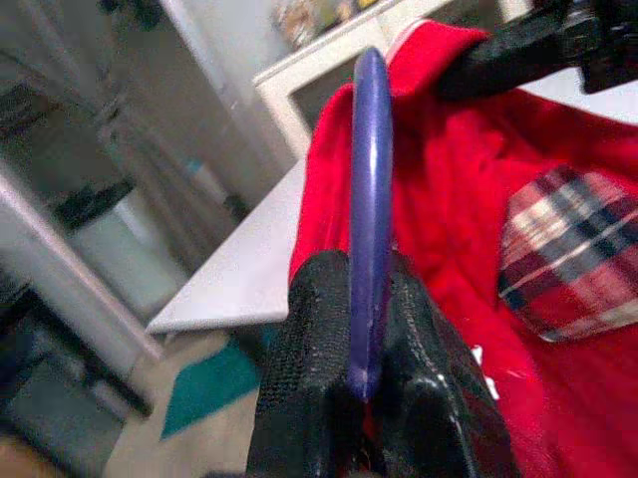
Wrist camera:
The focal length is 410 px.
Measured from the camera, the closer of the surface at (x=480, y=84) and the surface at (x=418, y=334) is the surface at (x=418, y=334).
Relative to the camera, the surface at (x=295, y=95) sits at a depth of 103.4 cm.
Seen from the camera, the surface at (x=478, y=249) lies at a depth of 20.5 cm.
